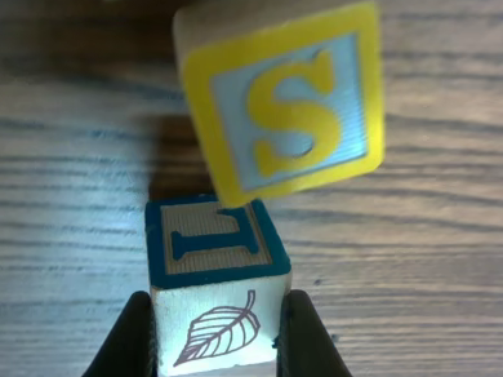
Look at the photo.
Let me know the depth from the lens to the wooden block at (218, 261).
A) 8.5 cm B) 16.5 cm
A)
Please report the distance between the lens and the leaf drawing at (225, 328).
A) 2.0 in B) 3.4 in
B)
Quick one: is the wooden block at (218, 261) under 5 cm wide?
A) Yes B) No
A)
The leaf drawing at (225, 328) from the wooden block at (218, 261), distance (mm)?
14 mm
